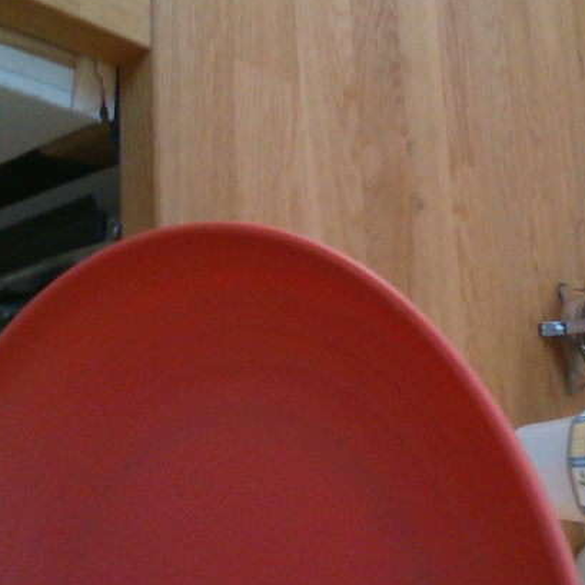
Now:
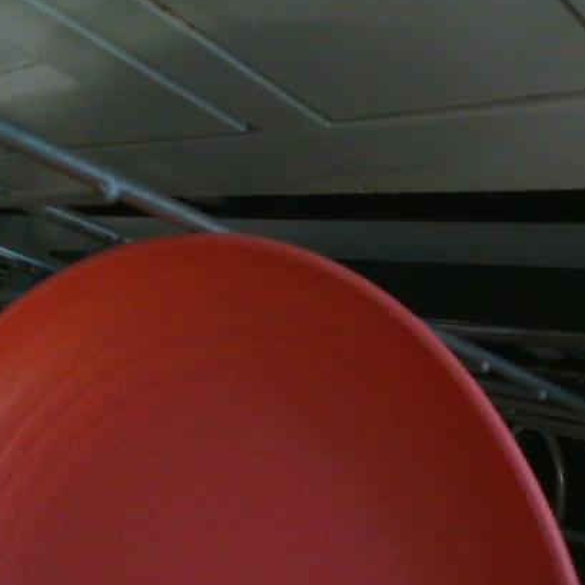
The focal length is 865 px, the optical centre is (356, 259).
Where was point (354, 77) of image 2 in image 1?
out of view
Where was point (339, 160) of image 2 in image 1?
out of view
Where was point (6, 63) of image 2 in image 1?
out of view
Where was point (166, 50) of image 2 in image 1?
out of view
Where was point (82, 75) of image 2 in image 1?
out of view
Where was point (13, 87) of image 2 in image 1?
out of view
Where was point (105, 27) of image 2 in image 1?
out of view
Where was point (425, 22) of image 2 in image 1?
out of view
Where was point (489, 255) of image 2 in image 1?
out of view
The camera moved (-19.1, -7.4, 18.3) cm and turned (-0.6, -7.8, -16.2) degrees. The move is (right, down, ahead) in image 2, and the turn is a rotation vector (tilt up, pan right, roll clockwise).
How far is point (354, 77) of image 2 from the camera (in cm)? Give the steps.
Same point in image 1: out of view, so can't triangulate
Estimated depth ~ 29.1 cm
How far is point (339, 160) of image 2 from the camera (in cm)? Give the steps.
Same point in image 1: out of view, so can't triangulate
Estimated depth ~ 37.5 cm
